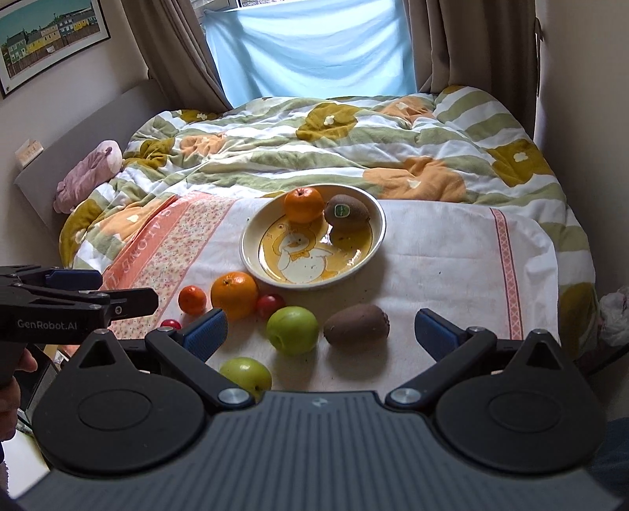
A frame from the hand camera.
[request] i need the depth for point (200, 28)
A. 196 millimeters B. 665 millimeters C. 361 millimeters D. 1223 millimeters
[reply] D
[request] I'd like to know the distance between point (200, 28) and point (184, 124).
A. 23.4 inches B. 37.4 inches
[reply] A
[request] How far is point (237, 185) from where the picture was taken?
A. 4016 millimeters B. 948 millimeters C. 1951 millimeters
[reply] B
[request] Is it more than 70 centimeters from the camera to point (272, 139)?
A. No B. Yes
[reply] B
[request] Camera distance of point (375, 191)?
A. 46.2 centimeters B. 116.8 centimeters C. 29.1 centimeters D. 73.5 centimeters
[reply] D
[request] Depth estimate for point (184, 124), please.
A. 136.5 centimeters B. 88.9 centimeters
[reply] A
